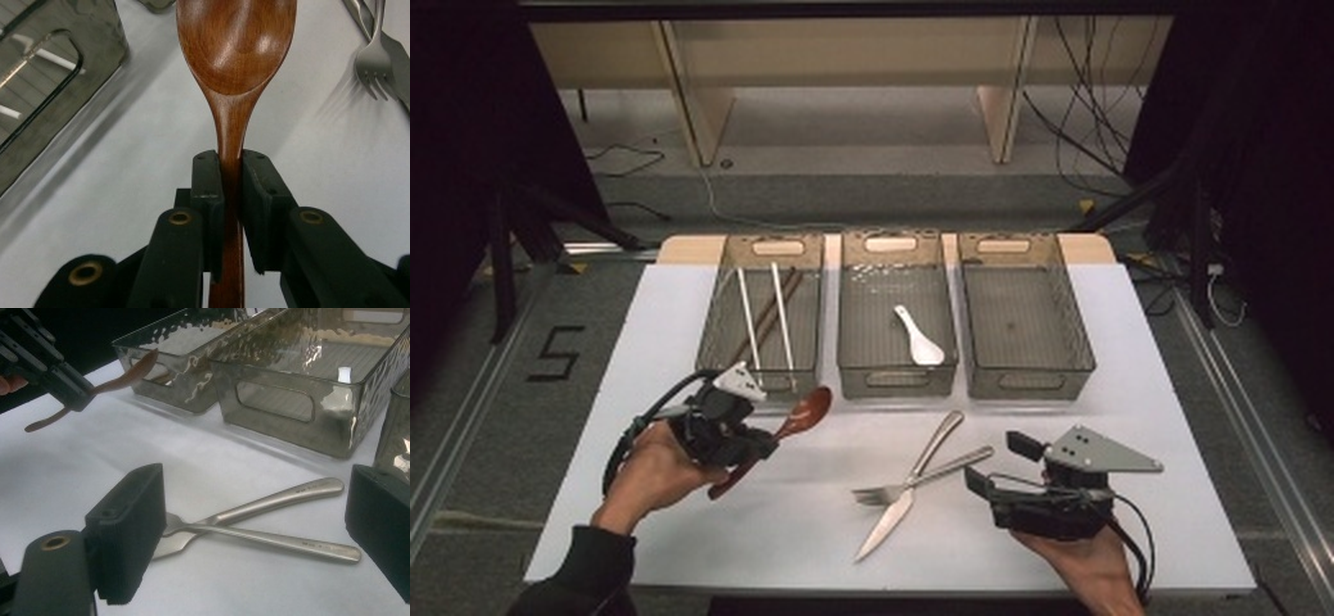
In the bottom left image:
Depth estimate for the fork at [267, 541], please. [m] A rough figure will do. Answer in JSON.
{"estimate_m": 0.20}
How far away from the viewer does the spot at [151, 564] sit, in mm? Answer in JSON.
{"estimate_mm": 212}
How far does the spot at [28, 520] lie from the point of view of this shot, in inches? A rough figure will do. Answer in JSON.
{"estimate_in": 11}
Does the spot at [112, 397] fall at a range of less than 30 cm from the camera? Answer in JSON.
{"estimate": false}
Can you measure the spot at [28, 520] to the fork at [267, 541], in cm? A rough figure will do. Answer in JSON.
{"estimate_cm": 23}
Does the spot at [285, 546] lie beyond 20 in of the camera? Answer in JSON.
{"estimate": false}
